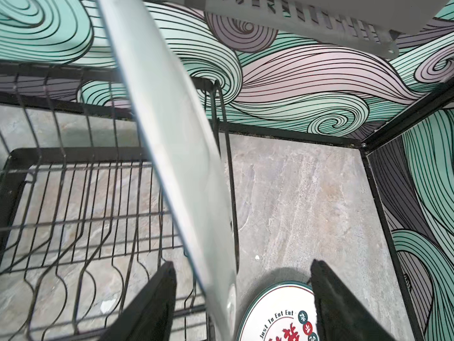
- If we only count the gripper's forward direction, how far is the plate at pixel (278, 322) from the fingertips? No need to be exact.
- Looks like 15 centimetres.
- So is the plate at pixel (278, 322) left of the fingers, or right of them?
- Going by the photo, right.
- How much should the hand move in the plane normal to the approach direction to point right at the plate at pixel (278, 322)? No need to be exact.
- Move the gripper 6 centimetres right and 33 centimetres down.
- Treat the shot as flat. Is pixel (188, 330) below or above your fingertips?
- Pixel (188, 330) appears below the fingertips in the shot.
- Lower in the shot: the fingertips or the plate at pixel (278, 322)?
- The plate at pixel (278, 322) is lower in the shot.
